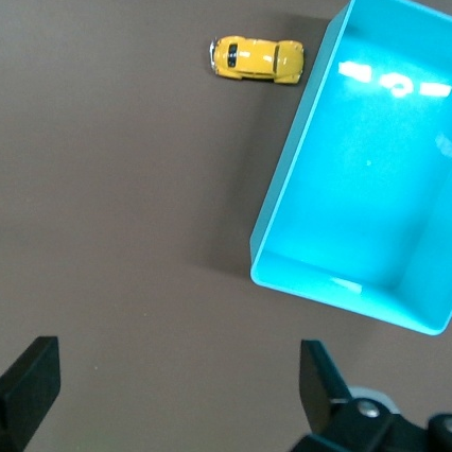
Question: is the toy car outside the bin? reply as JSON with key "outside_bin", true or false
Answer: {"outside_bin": true}

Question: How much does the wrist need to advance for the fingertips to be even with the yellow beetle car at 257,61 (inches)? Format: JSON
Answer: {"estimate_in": 12.7}

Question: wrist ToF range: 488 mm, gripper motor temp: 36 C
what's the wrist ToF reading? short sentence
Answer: The wrist ToF range reads 488 mm.

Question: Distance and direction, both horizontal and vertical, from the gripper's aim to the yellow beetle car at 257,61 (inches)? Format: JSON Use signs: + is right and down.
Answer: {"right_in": 2.6, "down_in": -7.1}

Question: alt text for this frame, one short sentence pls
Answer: A toy car and an empty plastic bin sit on a grey-brown surface, with black gripper fingers at the bottom edge.

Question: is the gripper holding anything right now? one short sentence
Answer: No, nothing is held between the gripper fingers.

